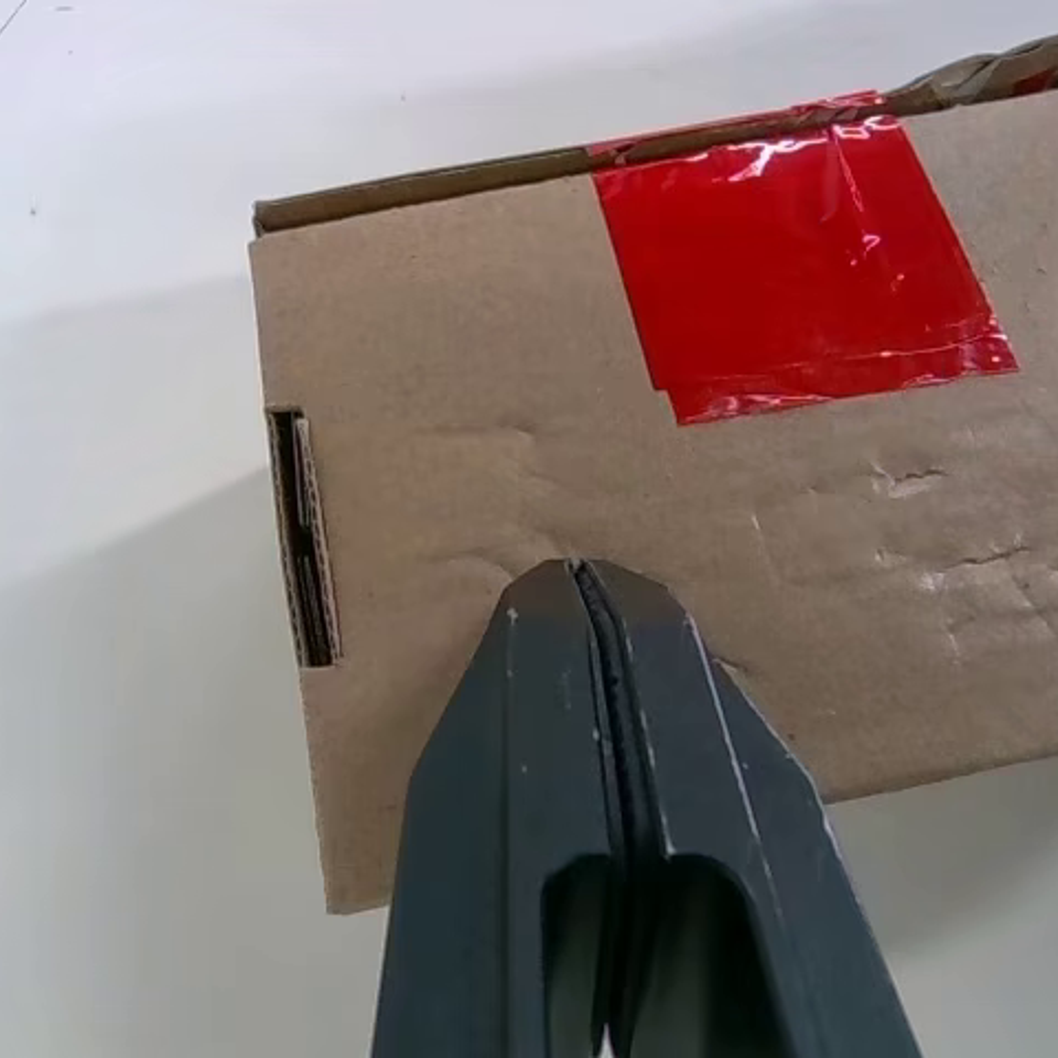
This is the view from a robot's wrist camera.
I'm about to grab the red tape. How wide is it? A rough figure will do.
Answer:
Around 5 centimeters, I'd say.
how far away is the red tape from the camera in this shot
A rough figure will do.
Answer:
The camera is 11 centimeters from the red tape.
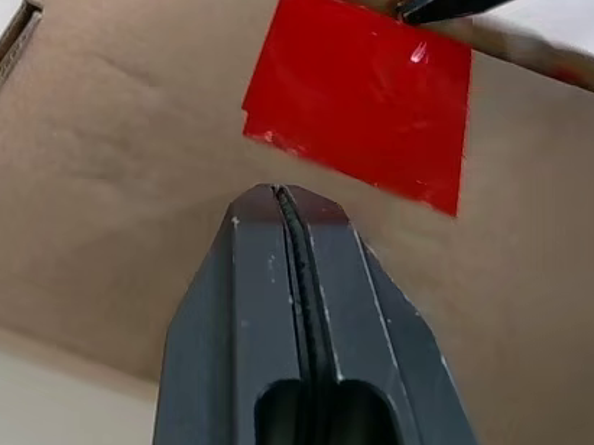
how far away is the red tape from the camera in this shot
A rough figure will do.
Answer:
The camera is 12 centimeters from the red tape.
